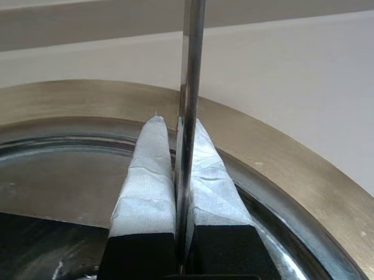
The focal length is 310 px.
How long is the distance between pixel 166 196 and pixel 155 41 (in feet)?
0.504

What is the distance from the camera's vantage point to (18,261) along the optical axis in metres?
0.114

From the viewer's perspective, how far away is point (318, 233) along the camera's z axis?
130 millimetres

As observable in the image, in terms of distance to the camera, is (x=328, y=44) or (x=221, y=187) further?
(x=328, y=44)

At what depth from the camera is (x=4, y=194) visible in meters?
0.129

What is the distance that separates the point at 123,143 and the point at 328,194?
0.312ft

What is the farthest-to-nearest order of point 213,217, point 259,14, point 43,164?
point 259,14 → point 43,164 → point 213,217

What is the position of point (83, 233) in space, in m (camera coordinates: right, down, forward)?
(-0.043, 0.039, 0.124)

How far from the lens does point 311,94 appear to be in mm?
199

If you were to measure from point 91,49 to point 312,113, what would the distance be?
145mm

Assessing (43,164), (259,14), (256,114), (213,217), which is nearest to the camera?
(213,217)

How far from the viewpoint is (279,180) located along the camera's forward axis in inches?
5.68

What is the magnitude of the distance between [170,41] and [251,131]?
9.7 centimetres

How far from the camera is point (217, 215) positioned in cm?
8.6

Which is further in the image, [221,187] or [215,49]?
[215,49]

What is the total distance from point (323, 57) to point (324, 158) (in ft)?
0.287

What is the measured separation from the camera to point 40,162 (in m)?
0.139

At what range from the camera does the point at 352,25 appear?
0.819 ft

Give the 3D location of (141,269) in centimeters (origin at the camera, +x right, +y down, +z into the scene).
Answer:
(-1.1, 3.0, 7.0)

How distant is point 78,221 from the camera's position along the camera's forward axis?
0.127m

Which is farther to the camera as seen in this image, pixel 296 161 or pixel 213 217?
pixel 296 161

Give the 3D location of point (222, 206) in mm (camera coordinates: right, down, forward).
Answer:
(10, 19, 90)

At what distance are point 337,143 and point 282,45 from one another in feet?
0.284
